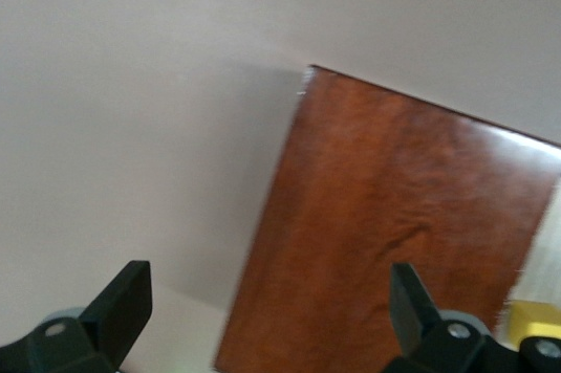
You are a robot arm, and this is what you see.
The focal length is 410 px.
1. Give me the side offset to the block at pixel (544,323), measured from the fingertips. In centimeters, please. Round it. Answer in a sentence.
For the fingers to line up with the block at pixel (544,323), the hand should shift 28 cm to the right.
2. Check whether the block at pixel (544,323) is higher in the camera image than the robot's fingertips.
No.
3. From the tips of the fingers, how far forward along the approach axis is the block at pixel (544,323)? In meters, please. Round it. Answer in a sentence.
Counting only the direction the gripper points, the block at pixel (544,323) is ahead of the jaw tips by 0.26 m.
